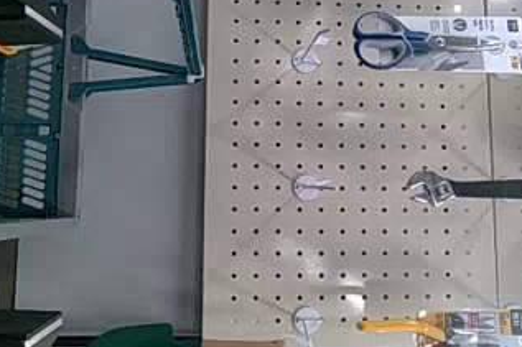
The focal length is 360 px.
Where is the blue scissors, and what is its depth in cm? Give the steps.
Location: (384, 35)
Edges: (356, 41), (503, 41)
Size in pixels = 503 - 356 = 147 px
Physical size ~ 17.4 cm
Depth = focal length * physical size / size in pixels = 360 * 17.4 / 147 = 42.6 cm
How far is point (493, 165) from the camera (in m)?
0.491
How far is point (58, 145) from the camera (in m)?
0.341
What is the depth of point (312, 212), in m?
0.477
